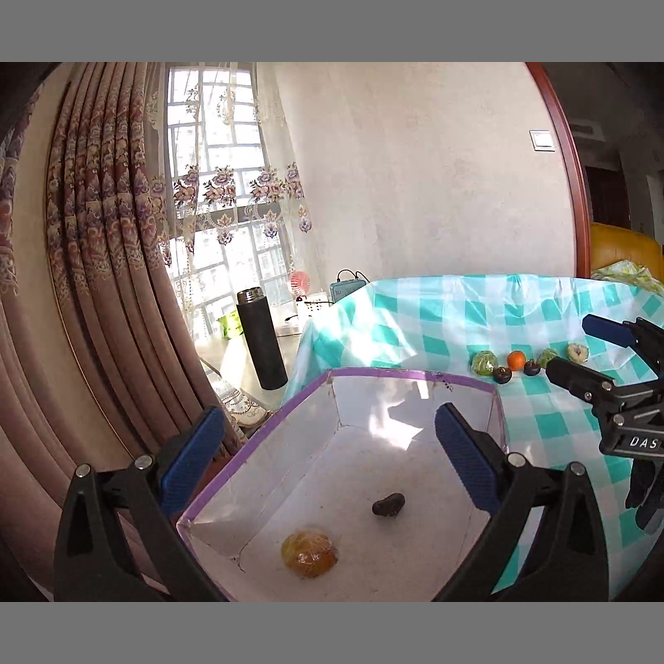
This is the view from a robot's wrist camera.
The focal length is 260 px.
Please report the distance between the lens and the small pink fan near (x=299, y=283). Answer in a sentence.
The camera is separated from the small pink fan near (x=299, y=283) by 0.874 m.
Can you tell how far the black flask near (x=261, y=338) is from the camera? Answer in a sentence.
From the viewpoint of this photo, the black flask near (x=261, y=338) is 0.502 m away.
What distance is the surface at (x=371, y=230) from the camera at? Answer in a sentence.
The surface at (x=371, y=230) is at a depth of 0.951 m.
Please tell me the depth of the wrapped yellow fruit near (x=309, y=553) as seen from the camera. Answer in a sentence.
In this image, the depth of the wrapped yellow fruit near (x=309, y=553) is roughly 0.196 m.
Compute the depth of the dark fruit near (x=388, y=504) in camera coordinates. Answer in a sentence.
The distance between the lens and the dark fruit near (x=388, y=504) is 0.242 m.
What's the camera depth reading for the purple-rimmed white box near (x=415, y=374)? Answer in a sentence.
Along the camera's viewing axis, the purple-rimmed white box near (x=415, y=374) is 0.327 m out.
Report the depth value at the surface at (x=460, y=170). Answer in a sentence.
The surface at (x=460, y=170) appears at a camera distance of 0.779 m.
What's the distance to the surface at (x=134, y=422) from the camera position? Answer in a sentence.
The distance from the camera to the surface at (x=134, y=422) is 0.549 m.
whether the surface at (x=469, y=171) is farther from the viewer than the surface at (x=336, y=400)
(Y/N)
Y.
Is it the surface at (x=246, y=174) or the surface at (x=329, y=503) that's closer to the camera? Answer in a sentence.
Of the surface at (x=246, y=174) and the surface at (x=329, y=503), nearest the camera position is the surface at (x=329, y=503).
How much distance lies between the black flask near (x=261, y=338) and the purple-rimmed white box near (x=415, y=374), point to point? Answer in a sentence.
The distance separating the black flask near (x=261, y=338) and the purple-rimmed white box near (x=415, y=374) is roughly 0.311 m.
